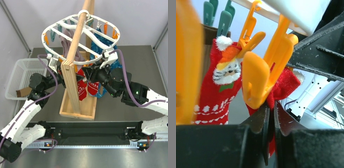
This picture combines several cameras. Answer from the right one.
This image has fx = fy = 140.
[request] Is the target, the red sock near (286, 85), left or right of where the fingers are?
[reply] I'd say right.
